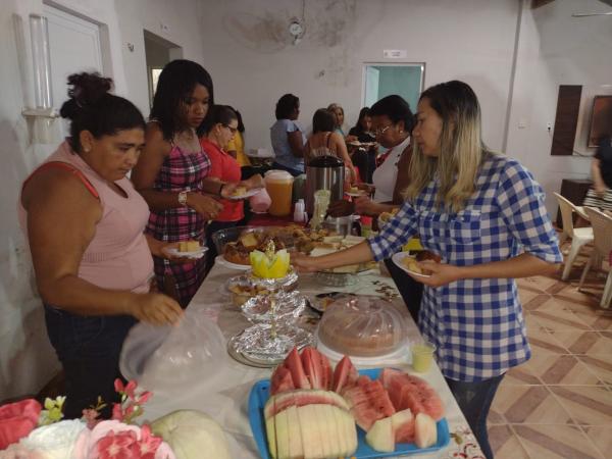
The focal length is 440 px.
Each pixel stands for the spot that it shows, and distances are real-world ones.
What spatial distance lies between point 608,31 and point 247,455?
7.22m

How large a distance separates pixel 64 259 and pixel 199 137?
1461 mm

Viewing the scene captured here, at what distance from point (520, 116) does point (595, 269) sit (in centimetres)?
263

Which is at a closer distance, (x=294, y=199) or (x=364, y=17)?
(x=294, y=199)

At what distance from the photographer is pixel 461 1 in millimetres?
5828

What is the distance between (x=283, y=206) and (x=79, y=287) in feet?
5.89

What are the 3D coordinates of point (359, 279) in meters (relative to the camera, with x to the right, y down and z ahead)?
(0.22, 0.20, 1.77)

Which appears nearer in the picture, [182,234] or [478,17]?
[182,234]

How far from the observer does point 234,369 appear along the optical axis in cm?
112

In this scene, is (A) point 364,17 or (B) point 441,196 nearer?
(B) point 441,196

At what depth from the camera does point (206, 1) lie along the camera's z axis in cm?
589

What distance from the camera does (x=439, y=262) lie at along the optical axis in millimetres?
1317

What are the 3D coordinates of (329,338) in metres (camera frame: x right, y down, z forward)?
(0.06, 0.29, 1.16)

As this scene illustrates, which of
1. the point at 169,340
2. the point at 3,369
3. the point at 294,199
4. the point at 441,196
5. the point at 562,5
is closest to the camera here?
the point at 169,340

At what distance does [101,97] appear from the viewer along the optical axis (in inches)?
48.6

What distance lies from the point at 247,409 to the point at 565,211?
14.2 feet

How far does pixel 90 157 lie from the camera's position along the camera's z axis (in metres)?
1.21

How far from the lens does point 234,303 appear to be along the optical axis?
4.93ft

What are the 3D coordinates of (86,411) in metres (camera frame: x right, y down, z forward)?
(-0.27, 0.22, 0.53)

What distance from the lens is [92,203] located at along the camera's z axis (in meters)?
1.13

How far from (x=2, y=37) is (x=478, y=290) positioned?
2312 millimetres

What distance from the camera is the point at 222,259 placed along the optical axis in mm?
1710

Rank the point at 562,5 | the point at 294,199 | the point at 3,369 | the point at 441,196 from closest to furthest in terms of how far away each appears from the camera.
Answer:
the point at 441,196, the point at 3,369, the point at 294,199, the point at 562,5
